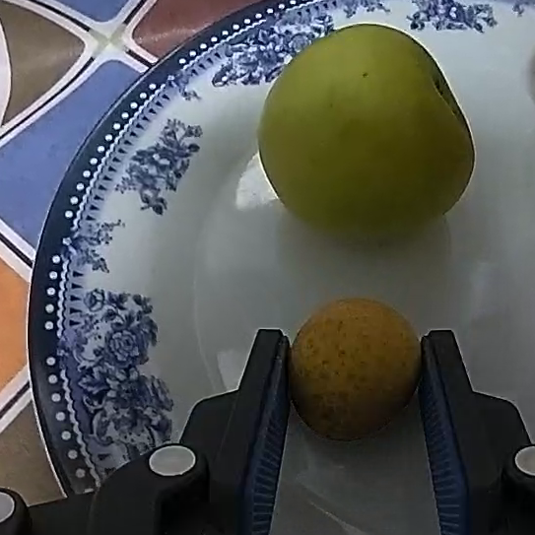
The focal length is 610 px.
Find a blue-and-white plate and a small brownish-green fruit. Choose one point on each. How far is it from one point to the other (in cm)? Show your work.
Blue-and-white plate: at (171, 252), depth ≈ 14.0 cm
Small brownish-green fruit: at (352, 354), depth ≈ 10.7 cm
Gap in the image plane ≈ 4.6 cm
Depth gap = 14.0 - 10.7 = 3.3 cm
Straight-line distance = √(gap in the image plane² + depth gap²) = √(4.6² + 3.3²) = 5.7 cm
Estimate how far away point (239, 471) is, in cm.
7.7
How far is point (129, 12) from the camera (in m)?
0.189
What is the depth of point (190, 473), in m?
0.073
